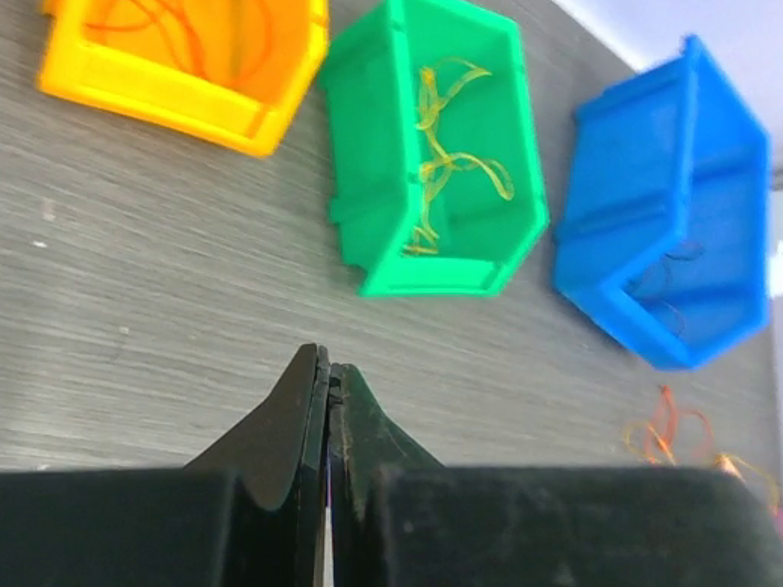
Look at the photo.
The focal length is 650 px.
- Please, the length of the blue bin at x=663, y=228, in inches? Format: JSON
- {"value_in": 10.2}
- Give your best guess for how wide the blue bin at x=663, y=228 is. In inches, please. Format: JSON
- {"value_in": 7.2}
- Estimate the distance between the camera and the blue bin at x=663, y=228. In inches, please. Format: JSON
- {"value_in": 18.5}
- What is the depth value of the green bin at x=427, y=30, in inches? Format: JSON
- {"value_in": 16.3}
